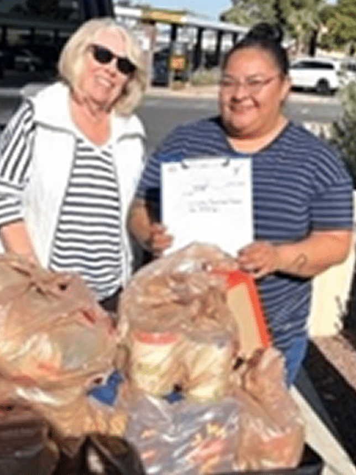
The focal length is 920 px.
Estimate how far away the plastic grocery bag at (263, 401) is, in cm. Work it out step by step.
Endpoints: (270, 347), (269, 469)
True span ≈ 29.8 cm
Apparent span = √((270 − 269)² + (469 − 347)²) = 122 px
Distance from the camera = focal length × true span / apparent span = 920 × 29.8 / 122 = 224.7 cm
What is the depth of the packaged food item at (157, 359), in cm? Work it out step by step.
Endpoints: (156, 332), (156, 396)
True span ≈ 15.1 cm
Apparent span = 396 − 332 = 64 px
Distance from the camera = focal length × true span / apparent span = 920 × 15.1 / 64 = 217.1 cm
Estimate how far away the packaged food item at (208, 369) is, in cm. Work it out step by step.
Endpoints: (209, 344), (209, 402)
True span ≈ 13.7 cm
Apparent span = 402 − 344 = 58 px
Distance from the camera = focal length × true span / apparent span = 920 × 13.7 / 58 = 217.3 cm
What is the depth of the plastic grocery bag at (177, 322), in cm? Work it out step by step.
Endpoints: (195, 243), (195, 403)
True span ≈ 39.6 cm
Apparent span = 403 − 243 = 160 px
Distance from the camera = focal length × true span / apparent span = 920 × 39.6 / 160 = 227.7 cm
